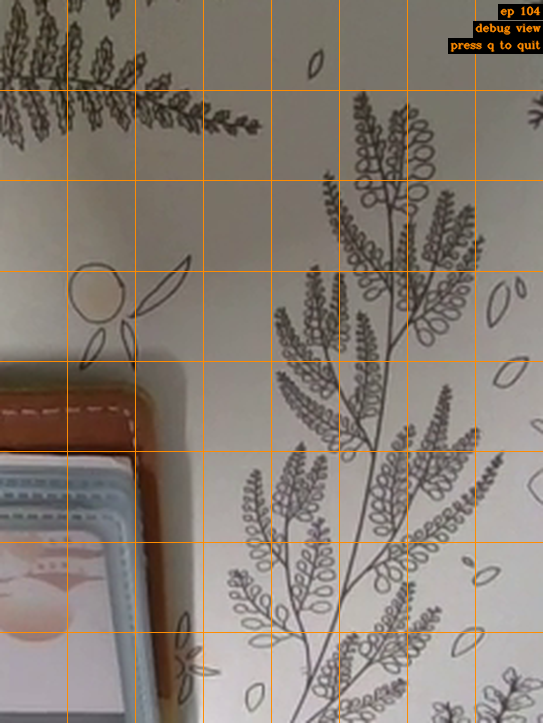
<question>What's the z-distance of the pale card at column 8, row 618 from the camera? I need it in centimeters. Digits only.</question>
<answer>13.3</answer>
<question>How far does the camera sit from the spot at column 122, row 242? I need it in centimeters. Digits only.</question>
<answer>12.3</answer>
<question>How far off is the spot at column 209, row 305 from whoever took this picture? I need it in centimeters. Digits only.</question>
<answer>12.6</answer>
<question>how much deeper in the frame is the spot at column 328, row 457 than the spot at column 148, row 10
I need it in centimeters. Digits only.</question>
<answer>2.4</answer>
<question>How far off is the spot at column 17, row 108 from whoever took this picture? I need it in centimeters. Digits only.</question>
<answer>11.6</answer>
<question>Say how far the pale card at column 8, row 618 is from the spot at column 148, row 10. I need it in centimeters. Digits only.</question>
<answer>8.7</answer>
